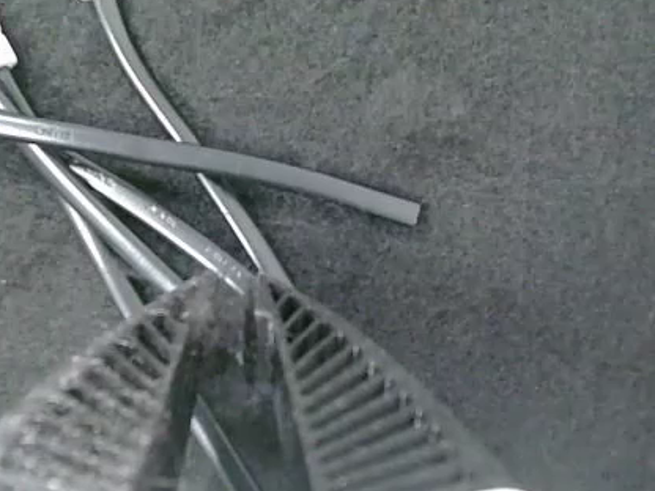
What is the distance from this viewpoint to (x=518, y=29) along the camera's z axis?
0.141 meters

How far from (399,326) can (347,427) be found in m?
0.047

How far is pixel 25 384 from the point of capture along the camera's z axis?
138 millimetres

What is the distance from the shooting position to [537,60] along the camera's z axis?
0.141m

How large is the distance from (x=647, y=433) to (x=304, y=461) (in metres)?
0.078

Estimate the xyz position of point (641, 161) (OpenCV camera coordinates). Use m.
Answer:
(0.059, -0.016, 0.140)

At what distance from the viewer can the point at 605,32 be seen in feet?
0.464

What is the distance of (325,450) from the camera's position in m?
0.090

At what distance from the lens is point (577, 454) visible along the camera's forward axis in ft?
0.452

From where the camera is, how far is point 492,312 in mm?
139

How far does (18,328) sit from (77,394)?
0.171ft

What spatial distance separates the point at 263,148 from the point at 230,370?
0.142ft

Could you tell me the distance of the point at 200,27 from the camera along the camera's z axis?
0.142 m

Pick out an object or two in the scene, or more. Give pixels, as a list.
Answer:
- crossing plug cables [140,151]

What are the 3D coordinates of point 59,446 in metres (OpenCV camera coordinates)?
(-0.033, 0.024, 0.087)
